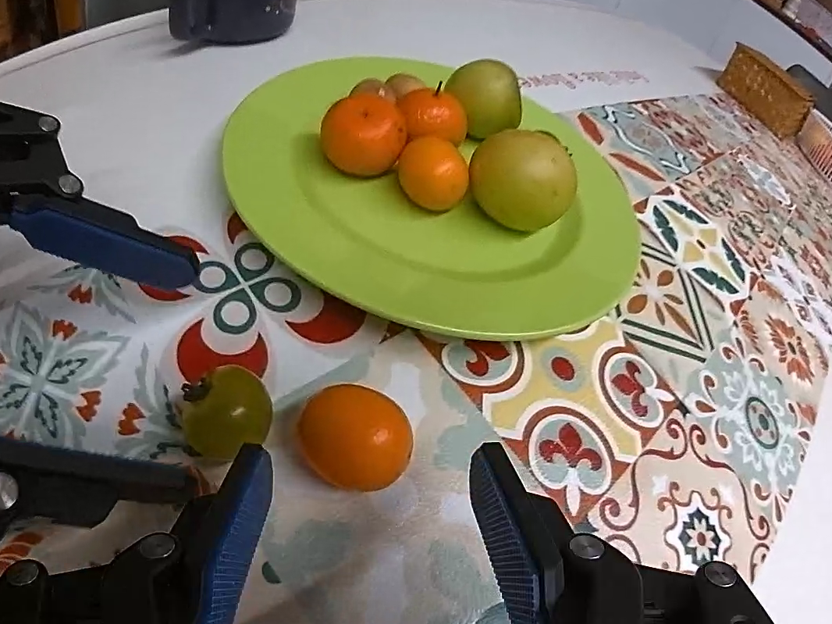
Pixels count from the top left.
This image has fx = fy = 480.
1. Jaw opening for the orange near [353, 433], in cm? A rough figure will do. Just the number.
3
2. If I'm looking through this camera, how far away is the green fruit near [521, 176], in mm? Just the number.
197
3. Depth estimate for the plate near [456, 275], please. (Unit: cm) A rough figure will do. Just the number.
20
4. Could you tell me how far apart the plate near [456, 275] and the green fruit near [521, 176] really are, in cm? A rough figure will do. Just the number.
5
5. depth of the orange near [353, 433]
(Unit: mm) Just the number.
133
